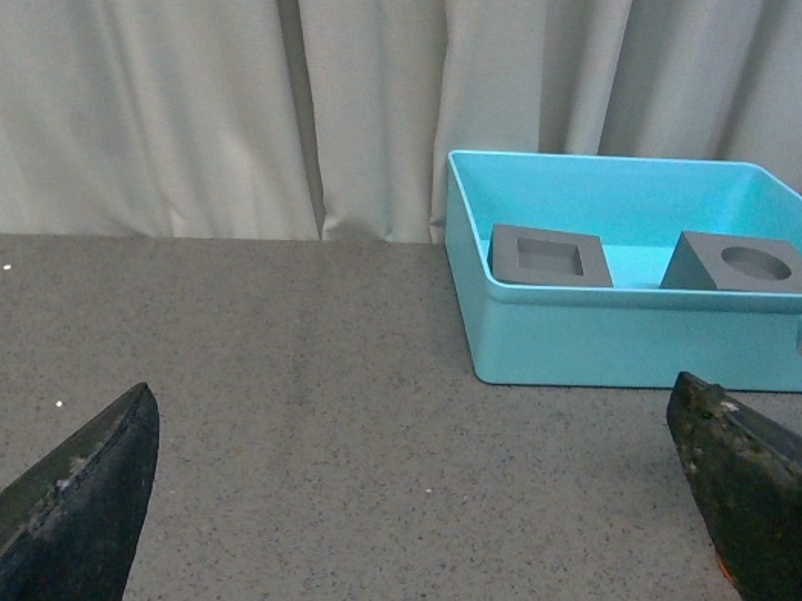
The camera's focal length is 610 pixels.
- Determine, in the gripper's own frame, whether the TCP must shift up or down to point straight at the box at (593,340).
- It's down in the gripper's frame.
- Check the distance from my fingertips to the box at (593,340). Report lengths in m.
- It measures 0.39 m.
